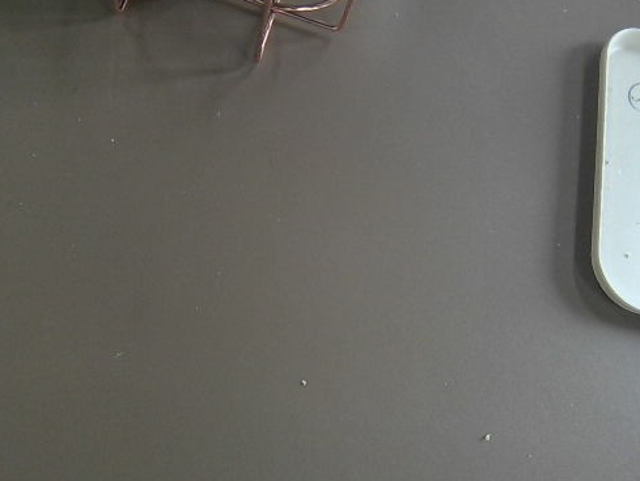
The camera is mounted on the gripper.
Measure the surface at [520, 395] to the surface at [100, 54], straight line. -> About 0.324 m
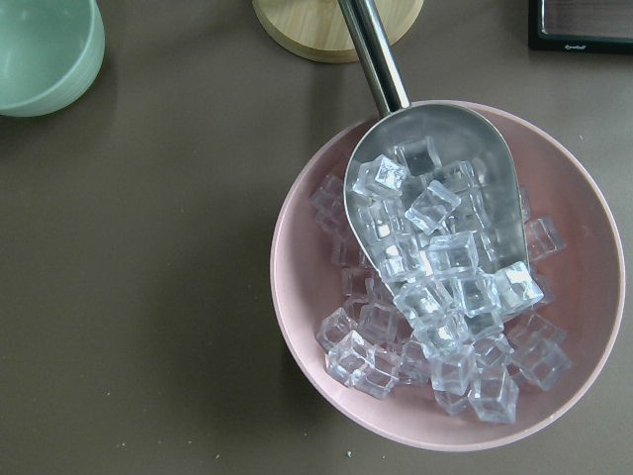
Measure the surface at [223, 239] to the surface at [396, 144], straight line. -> About 0.167 m
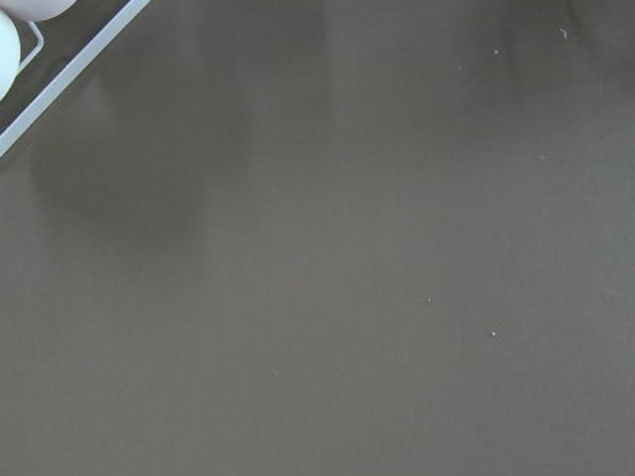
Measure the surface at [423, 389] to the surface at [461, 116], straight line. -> About 0.174 m
